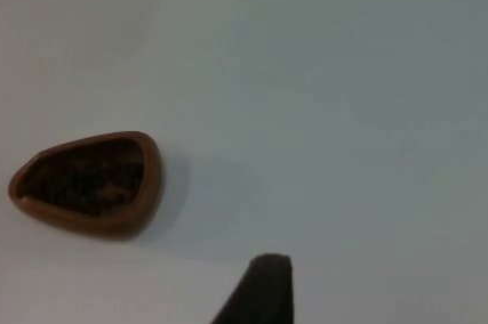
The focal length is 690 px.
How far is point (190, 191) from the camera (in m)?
0.46
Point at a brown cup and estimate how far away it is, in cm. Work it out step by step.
Pixel: (135, 147)
Edge pixels: (9, 183), (160, 183)
Apparent size = 160 - 9 = 151 px
Real size: about 9.7 cm
Distance from the camera = focal length * real size / apparent size = 690 * 9.7 / 151 = 44.3 cm
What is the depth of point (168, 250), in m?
0.43
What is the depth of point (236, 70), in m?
0.53
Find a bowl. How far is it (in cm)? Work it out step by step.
Pixel: (95, 185)
Edge pixels: (9, 183), (160, 183)
Apparent size = 160 - 9 = 151 px
Real size: about 9.7 cm
Distance from the camera = focal length * real size / apparent size = 690 * 9.7 / 151 = 44.3 cm
